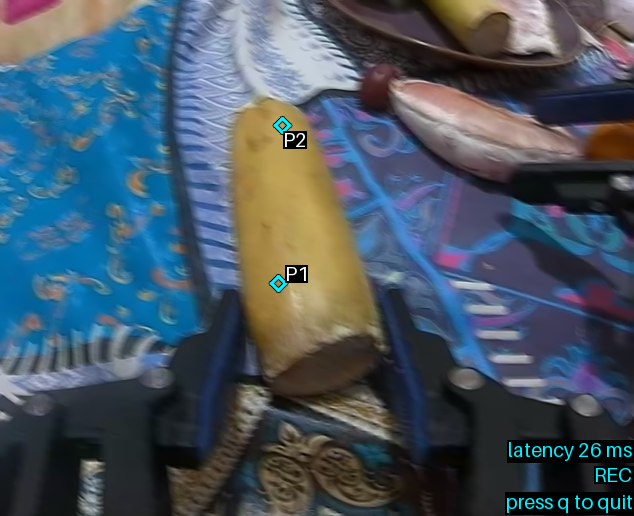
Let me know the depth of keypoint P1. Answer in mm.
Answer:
It's roughly 106 mm from the lens.
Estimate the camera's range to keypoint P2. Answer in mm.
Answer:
140 mm from the camera.
